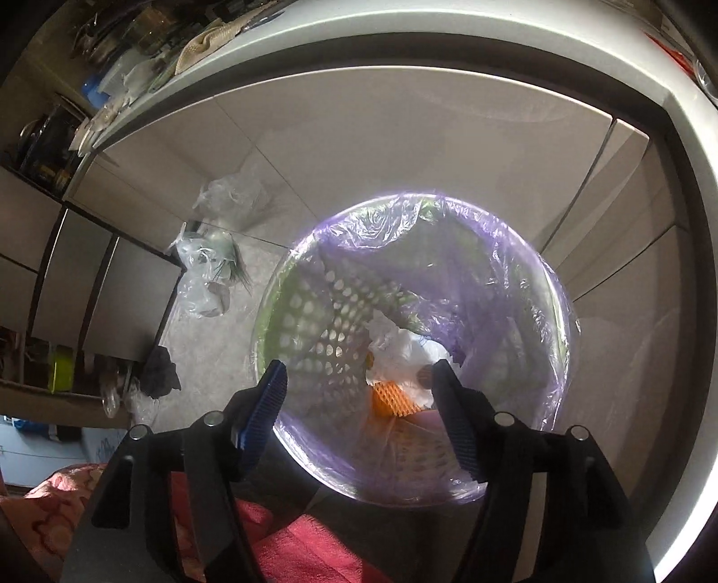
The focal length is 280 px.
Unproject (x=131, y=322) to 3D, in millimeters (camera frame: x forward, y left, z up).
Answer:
(1125, 1226, -149)

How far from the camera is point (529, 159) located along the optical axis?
19.8 cm

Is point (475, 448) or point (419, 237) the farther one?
point (419, 237)

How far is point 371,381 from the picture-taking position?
0.38m

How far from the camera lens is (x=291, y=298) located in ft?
0.88

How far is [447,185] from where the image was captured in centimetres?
29.7

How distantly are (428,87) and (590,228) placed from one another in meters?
0.23

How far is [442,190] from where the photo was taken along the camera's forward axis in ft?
1.02

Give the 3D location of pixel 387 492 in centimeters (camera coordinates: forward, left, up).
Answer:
(18.1, -2.4, -15.8)

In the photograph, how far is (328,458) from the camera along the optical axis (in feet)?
0.68

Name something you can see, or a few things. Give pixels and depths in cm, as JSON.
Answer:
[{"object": "dark cloth", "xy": [159, 372], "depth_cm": 116.4}, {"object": "round bin", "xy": [557, 292], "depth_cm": 17.4}]

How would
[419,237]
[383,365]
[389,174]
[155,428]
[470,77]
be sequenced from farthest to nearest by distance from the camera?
1. [155,428]
2. [383,365]
3. [389,174]
4. [419,237]
5. [470,77]

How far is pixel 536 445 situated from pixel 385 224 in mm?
215

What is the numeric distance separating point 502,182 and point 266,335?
0.28 metres

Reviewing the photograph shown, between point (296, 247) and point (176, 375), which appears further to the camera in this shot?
point (176, 375)

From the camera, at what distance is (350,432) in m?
0.26

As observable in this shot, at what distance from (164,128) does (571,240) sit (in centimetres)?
72.3

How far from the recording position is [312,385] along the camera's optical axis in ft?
0.87
